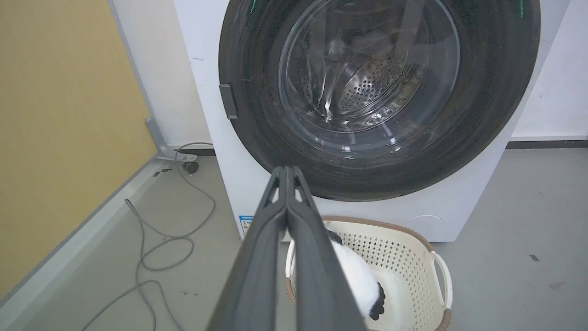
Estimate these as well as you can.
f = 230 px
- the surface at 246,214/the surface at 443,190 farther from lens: The surface at 246,214.
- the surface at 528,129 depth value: 37 inches.
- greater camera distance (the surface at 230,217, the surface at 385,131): The surface at 230,217.
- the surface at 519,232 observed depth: 26 inches.
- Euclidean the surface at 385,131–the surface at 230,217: 24 inches.
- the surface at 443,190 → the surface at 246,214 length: 19 inches.
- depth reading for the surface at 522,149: 39 inches.
